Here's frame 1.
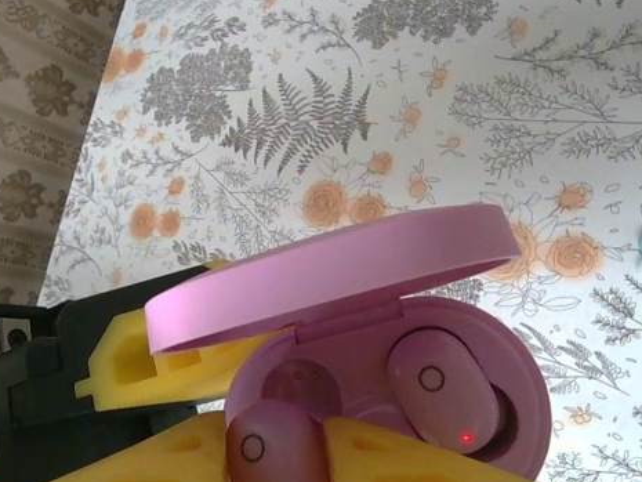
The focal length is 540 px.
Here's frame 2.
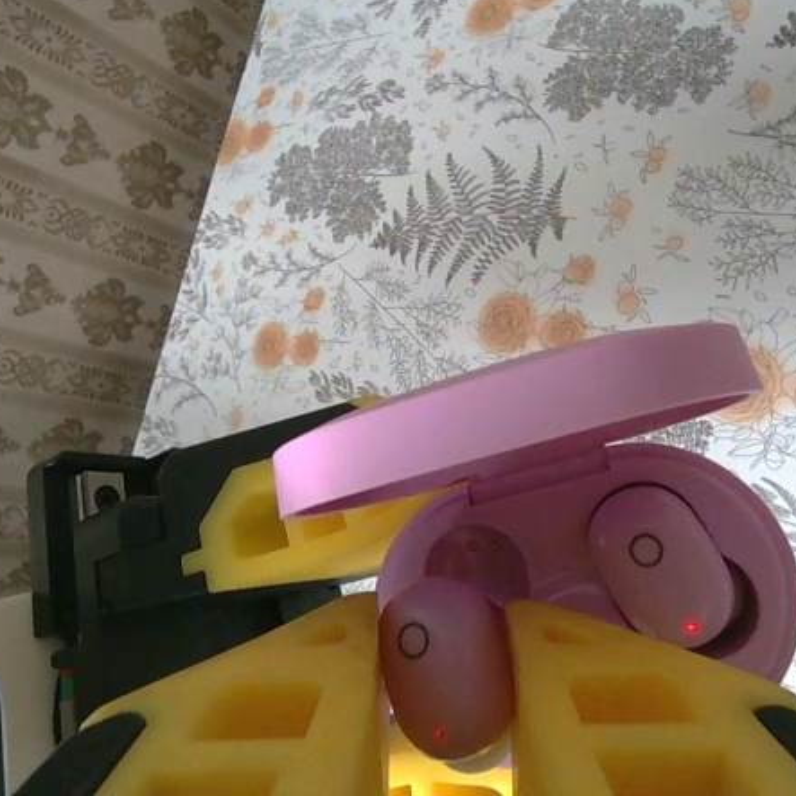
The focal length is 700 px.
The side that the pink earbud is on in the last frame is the right.
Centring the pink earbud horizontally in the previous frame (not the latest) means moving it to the left.
